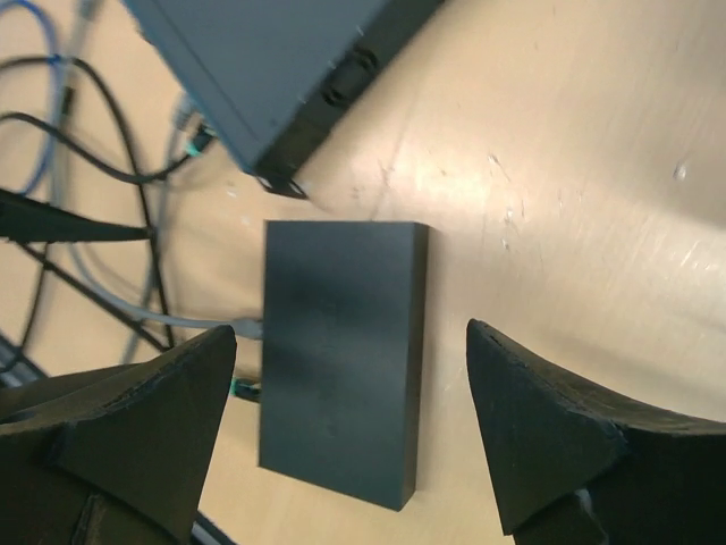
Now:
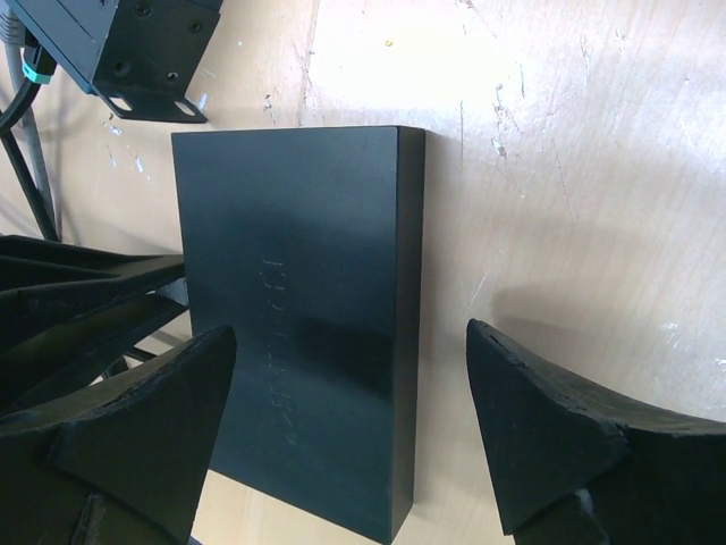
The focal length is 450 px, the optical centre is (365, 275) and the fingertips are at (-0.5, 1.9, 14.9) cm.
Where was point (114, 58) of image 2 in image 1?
[270, 156]
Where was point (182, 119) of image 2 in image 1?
[292, 195]
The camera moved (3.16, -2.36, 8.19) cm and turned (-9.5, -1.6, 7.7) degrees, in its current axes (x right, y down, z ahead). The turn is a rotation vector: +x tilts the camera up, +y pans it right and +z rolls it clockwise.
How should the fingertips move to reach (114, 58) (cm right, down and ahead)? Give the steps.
In image 1: (270, 156)
Lens distortion: small
Corrected for the turn = (270, 156) rotated by (9.5, 1.6, -7.7) degrees = (257, 87)
Disparity in x = 257 - 114 = 143 px
Pixels from centre = 257 - 365 = -108 px
Depth = (focal length * move right - pixels from centre * move ahead) / disparity = (450 * 3.16 - (-108) * 8.19) / 143 = (1422 - (-884.52)) / 143 = 2306.52 / 143 = 16.1 cm
Right of the camera: about -9.1 cm
Down from the camera: about -7.9 cm
Offset = (right, down, depth) - fingertips = (-9.1, -7.9, 16.1) - (-0.5, 1.9, 14.9) = (-8.6, -9.8, 1.2) cm
Would closing now pinch that exact spot? no
